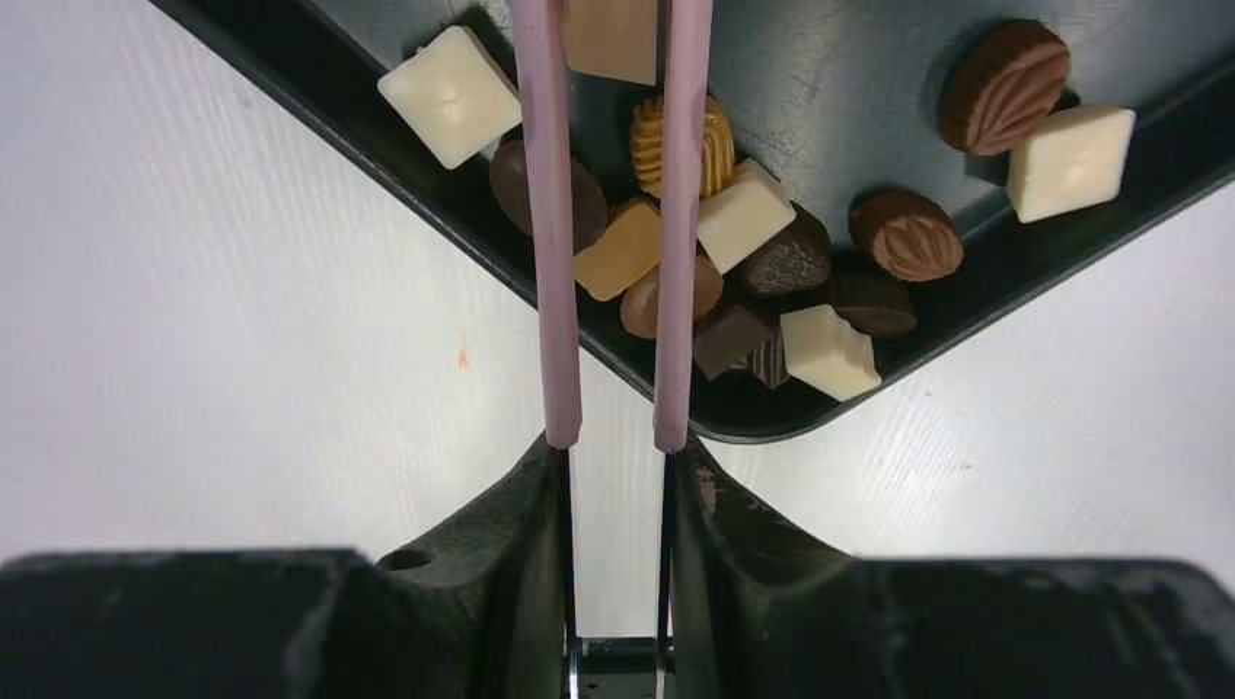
The camera's distance to the black tray at pixel (829,69) comes out to 17.4 cm.
Depth comparison of the white square at pixel (447,91) and the cream-white chocolate at pixel (829,353): the farther is the cream-white chocolate.
The white square at pixel (447,91) has a width of 2.7 cm.
